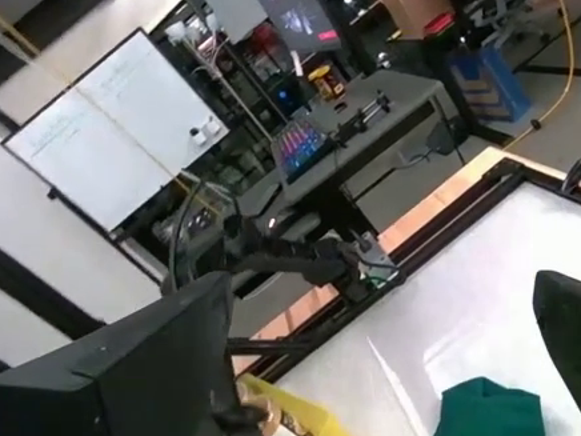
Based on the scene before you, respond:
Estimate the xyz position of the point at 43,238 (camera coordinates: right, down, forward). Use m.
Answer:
(-1.775, 0.145, 3.392)

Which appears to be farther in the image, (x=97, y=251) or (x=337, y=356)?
(x=97, y=251)

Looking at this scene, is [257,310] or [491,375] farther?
[257,310]

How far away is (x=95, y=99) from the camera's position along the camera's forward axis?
317.7 cm

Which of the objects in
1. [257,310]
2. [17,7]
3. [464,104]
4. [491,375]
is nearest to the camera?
[491,375]

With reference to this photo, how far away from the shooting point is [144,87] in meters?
3.210

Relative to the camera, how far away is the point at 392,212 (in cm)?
280.0

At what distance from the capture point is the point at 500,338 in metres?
0.545

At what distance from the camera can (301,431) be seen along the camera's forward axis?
0.594 metres

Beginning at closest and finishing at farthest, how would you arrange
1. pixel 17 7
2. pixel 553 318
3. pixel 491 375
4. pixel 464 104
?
pixel 553 318, pixel 491 375, pixel 464 104, pixel 17 7

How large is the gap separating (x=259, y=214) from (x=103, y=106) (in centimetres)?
238.7

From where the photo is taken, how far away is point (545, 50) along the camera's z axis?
311.3 centimetres

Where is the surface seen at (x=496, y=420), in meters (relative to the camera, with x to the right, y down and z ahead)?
(0.221, 0.218, 0.439)

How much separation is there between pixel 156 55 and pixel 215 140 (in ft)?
2.309

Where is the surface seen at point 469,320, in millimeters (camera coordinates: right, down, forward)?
(261, 150, 602)

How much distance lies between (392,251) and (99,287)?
321.7cm

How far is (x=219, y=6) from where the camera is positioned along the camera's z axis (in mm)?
3151

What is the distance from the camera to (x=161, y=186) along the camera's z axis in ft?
11.217

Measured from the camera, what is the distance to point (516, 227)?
67.2 centimetres

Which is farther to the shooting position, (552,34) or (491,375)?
(552,34)

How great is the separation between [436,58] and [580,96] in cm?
90.8

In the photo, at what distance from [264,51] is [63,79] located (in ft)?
4.920

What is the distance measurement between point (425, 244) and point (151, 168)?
290.1 cm
